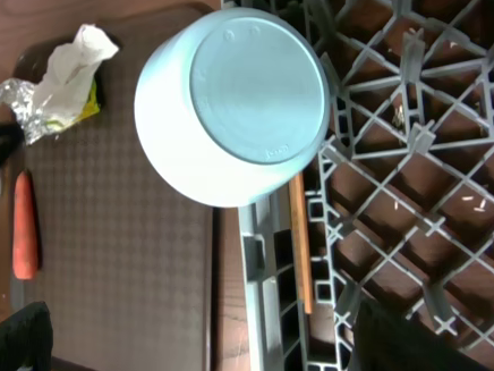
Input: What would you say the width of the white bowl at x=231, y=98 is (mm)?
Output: 111 mm
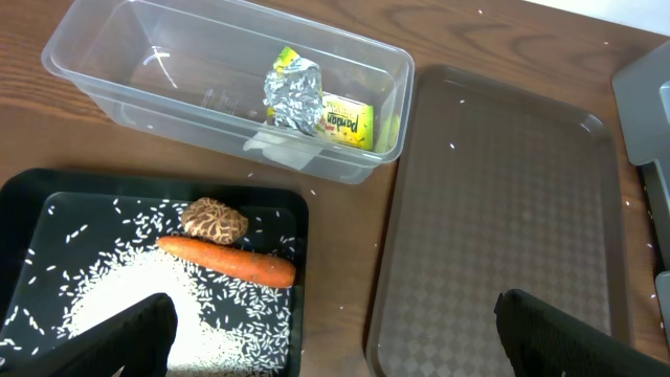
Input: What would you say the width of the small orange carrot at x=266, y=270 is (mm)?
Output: 25 mm
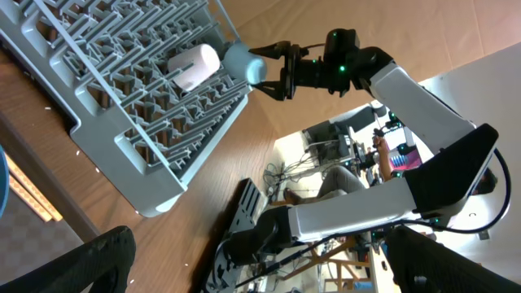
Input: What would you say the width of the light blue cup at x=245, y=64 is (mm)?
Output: 66 mm
